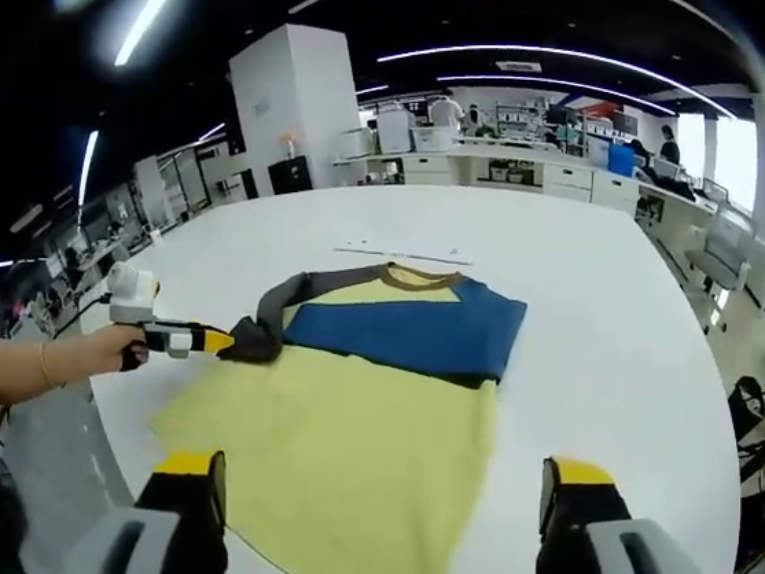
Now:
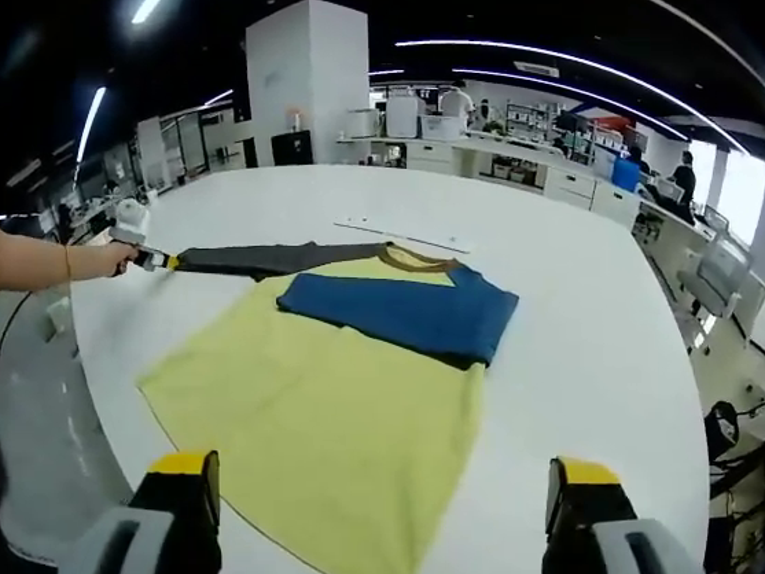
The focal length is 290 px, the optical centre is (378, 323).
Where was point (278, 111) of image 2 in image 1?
[271, 140]
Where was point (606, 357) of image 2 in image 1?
[622, 355]
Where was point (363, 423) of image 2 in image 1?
[373, 453]
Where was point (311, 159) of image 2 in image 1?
[309, 185]
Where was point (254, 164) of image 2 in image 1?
[254, 194]
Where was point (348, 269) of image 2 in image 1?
[350, 295]
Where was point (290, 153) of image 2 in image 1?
[288, 180]
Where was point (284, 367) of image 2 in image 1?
[292, 401]
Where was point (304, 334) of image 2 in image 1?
[310, 366]
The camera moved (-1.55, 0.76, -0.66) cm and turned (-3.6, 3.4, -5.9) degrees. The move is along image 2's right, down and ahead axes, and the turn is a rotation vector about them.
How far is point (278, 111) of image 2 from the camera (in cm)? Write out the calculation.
Match in image 1: (271, 140)
Lens distortion: too large to triangulate
Depth: about 230.1 cm
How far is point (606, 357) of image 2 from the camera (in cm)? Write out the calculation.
Match in image 1: (622, 355)
Lens distortion: too large to triangulate
Depth: about 28.7 cm
